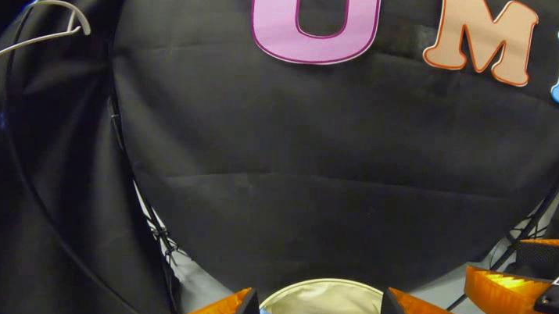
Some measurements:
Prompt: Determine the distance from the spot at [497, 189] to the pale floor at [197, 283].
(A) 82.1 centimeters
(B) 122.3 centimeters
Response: B

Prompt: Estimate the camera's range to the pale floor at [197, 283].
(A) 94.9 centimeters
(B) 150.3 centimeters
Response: A

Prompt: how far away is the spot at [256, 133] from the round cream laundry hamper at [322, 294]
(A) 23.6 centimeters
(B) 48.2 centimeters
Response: B

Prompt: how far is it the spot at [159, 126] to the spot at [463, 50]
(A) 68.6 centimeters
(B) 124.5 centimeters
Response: A

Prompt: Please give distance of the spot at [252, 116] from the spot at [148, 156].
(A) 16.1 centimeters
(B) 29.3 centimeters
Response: B

